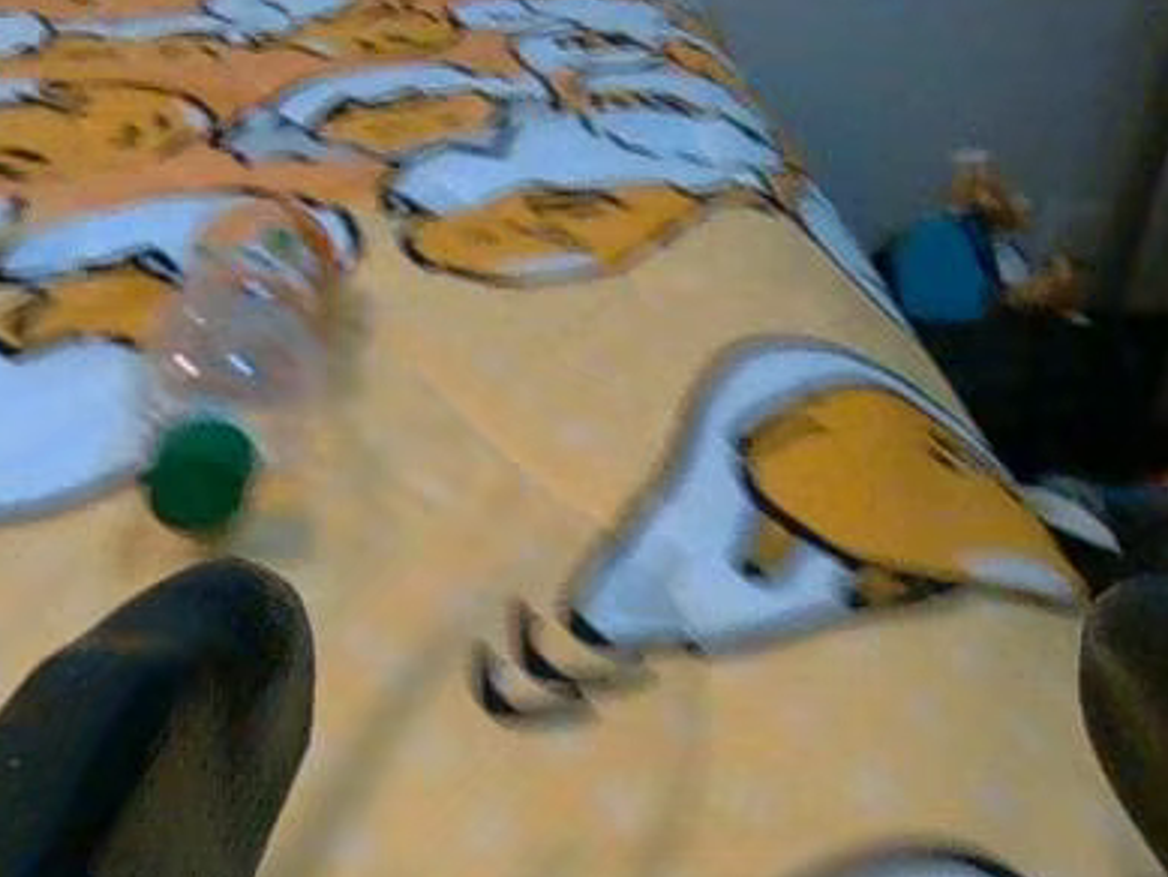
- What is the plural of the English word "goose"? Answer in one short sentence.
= The plural of "goose" is "geese".
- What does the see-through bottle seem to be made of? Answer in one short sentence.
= The bottle seems to be made of clear plastic.
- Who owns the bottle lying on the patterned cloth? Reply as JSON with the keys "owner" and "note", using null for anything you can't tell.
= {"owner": null, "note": "The photo can't show who owns the bottle."}
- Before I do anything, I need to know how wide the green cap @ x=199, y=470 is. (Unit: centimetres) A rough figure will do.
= 2
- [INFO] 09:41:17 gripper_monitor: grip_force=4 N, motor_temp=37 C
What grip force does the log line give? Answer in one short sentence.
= The log line gives a grip force of 4 N.
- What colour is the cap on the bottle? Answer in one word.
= Green
